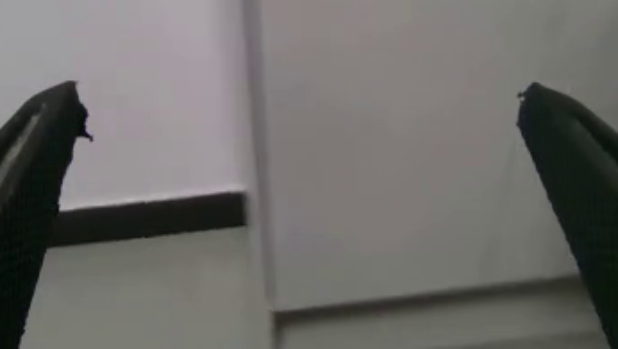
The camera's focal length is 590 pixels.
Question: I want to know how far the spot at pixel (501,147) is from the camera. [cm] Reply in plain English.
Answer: Looking through the camera, the spot at pixel (501,147) is about 51.2 cm away.

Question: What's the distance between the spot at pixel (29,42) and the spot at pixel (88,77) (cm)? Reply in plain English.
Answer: As the crow flies, the spot at pixel (29,42) to the spot at pixel (88,77) is 7.4 cm.

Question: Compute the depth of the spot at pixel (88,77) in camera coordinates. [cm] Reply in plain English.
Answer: The camera is separated from the spot at pixel (88,77) by 63.8 cm.

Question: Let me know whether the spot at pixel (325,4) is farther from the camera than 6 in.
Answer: Yes.

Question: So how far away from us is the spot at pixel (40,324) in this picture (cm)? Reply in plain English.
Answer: The distance between the lens and the spot at pixel (40,324) is 70.4 cm.

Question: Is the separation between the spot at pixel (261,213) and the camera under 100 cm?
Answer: Yes.

